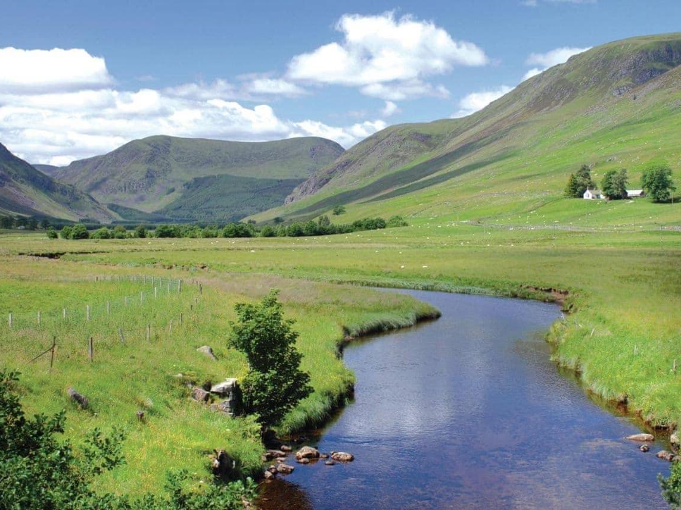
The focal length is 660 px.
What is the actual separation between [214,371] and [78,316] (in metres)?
11.7

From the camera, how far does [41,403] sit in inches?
1011

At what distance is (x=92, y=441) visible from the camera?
18225mm

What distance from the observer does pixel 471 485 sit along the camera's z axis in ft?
95.4

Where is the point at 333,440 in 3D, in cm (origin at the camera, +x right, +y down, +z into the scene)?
(-38, 986, 3497)

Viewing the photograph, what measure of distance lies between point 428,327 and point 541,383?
67.6 ft

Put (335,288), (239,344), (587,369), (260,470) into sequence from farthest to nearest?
(335,288) > (587,369) > (239,344) > (260,470)

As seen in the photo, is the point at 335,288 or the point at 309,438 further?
the point at 335,288

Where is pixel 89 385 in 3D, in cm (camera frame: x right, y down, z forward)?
(-1122, 587, 2949)

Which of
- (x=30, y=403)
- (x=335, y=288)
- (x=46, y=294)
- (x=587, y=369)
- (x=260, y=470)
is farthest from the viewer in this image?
(x=335, y=288)

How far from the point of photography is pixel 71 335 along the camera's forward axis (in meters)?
36.2

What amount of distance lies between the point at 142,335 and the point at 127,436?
14311 mm

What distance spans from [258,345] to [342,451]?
7080 mm

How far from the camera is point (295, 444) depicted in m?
34.3

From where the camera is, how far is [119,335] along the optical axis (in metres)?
38.2

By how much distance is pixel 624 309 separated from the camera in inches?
2251

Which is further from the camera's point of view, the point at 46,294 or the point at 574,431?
the point at 46,294

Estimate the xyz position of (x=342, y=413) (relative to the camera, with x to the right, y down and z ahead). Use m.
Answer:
(0.14, 9.46, 39.06)

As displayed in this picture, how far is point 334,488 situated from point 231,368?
12612 mm

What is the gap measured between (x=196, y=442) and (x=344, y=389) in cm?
1455

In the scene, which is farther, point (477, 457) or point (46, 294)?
point (46, 294)

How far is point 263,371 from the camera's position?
35.4 metres

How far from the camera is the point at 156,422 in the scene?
96.6 ft
